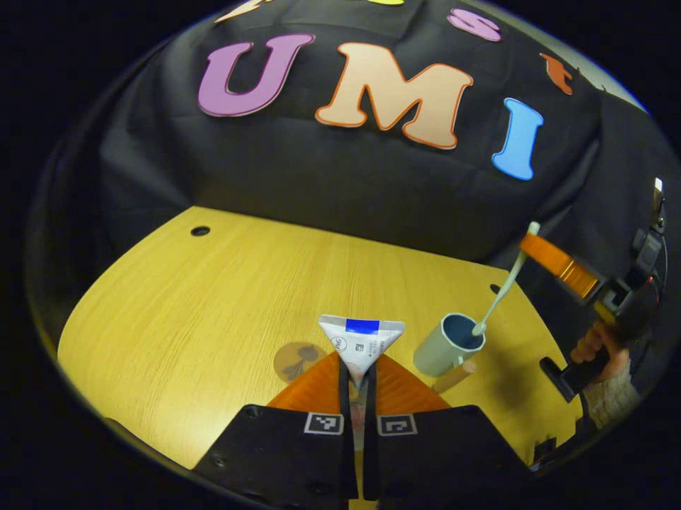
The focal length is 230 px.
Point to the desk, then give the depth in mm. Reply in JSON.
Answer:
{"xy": [206, 319], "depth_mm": 314}

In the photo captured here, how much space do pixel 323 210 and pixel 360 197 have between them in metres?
0.102

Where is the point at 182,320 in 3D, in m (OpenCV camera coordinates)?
(-0.266, 0.119, 0.295)

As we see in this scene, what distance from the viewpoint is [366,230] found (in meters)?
0.613

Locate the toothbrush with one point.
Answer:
(504, 288)

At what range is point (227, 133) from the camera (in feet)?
1.449

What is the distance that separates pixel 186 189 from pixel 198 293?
0.410 metres

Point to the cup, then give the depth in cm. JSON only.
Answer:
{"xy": [447, 346], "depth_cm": 24.7}

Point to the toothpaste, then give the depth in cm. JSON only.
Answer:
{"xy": [360, 343], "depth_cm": 11.4}

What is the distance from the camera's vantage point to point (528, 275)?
1.998 feet

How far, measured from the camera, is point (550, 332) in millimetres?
396

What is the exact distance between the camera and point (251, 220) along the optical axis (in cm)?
60.8

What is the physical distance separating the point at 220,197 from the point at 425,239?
1.971 ft

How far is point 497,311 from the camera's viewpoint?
0.457 metres

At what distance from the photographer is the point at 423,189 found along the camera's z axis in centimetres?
52.8

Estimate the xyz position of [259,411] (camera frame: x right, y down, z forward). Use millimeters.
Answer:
(-33, 68, 63)

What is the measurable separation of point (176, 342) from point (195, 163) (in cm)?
51.5

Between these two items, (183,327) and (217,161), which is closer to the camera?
(183,327)

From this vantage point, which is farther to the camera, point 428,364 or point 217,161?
point 217,161

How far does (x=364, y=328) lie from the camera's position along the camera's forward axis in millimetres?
119

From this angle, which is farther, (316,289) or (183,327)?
(316,289)
